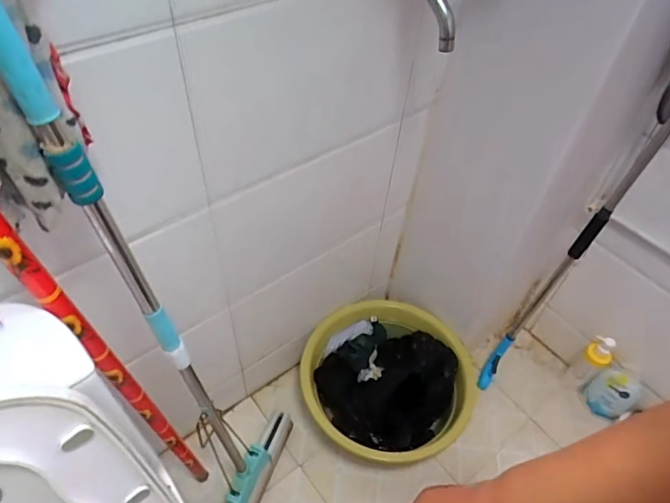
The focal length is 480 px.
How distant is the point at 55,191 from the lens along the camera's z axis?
521mm

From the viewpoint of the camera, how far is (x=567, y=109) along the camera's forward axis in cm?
117.0

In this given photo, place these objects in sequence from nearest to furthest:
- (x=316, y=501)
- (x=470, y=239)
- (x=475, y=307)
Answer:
1. (x=316, y=501)
2. (x=470, y=239)
3. (x=475, y=307)

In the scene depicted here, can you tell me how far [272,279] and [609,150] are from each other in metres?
0.964

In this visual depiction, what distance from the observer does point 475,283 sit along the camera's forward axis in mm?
1688

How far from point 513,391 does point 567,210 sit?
592 millimetres

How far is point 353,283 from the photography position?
61.31 inches

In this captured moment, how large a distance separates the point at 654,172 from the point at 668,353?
1.779ft

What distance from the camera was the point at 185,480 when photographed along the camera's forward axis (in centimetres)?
126.0

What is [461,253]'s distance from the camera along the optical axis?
5.283 feet

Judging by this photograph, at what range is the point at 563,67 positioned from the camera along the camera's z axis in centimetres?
106.4

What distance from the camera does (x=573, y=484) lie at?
0.380m

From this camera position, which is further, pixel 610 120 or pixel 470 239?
pixel 470 239

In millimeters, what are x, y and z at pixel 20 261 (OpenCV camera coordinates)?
(-358, 11, 544)

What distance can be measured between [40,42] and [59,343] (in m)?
0.344

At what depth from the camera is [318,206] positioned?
4.242ft

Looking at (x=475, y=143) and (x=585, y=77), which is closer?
(x=585, y=77)

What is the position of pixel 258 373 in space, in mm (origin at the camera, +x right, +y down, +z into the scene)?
(-228, 364, 1428)

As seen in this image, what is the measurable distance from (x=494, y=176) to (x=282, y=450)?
97.7cm

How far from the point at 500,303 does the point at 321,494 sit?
35.84 inches

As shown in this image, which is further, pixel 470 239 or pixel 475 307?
pixel 475 307

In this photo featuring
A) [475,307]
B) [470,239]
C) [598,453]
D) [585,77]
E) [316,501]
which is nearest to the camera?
[598,453]

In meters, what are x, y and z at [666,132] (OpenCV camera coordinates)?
(0.678, -0.243, 0.979)
